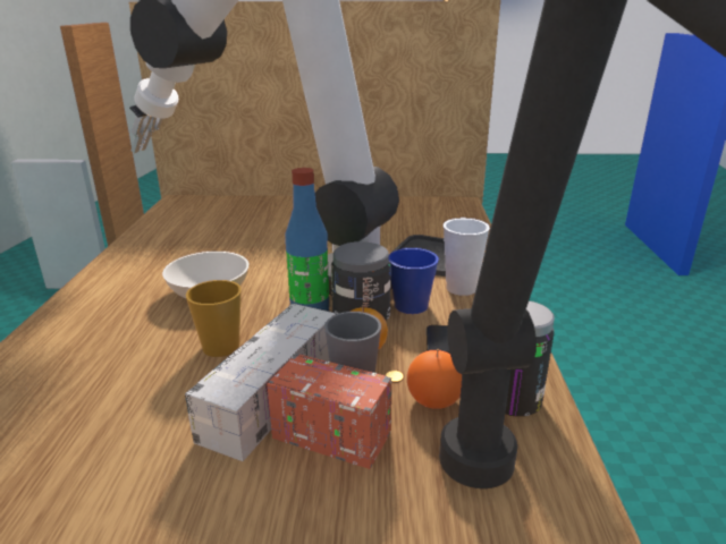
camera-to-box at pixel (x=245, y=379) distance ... 615 mm.
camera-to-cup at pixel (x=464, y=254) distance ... 890 mm.
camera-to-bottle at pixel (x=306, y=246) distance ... 784 mm.
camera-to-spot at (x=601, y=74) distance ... 347 mm.
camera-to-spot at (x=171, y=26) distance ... 857 mm.
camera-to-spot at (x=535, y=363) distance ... 621 mm.
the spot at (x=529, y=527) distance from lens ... 522 mm.
